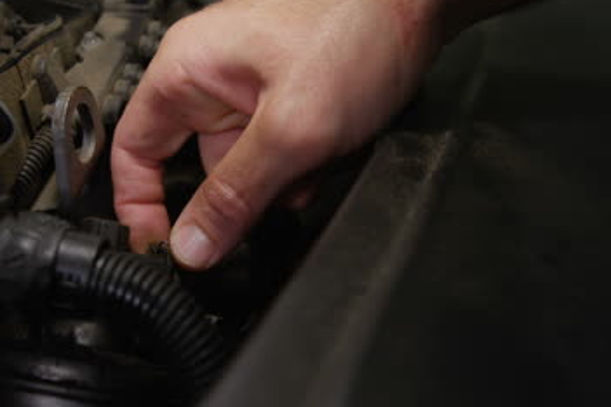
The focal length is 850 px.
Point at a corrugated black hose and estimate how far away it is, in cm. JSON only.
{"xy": [161, 313], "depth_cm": 31.8}
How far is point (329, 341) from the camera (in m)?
0.28
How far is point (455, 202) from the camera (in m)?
0.33
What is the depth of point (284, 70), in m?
0.36
